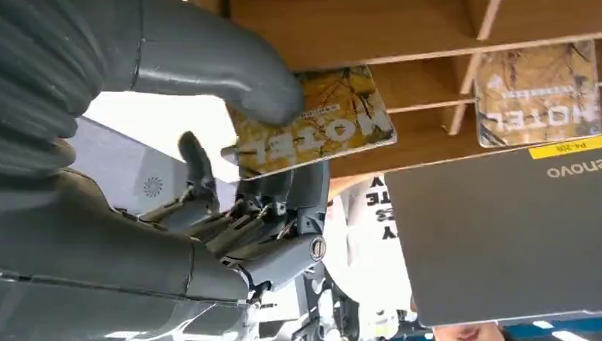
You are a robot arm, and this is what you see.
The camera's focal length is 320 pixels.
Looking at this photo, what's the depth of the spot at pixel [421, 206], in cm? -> 34.2 centimetres.
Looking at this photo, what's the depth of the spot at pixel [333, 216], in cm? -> 97.7 centimetres.
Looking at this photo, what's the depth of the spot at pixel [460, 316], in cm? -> 29.0 centimetres.
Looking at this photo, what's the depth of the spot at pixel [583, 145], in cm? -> 34.1 centimetres.
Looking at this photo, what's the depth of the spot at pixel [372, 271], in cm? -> 92.6 centimetres.
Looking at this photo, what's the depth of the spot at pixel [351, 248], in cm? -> 94.3 centimetres.
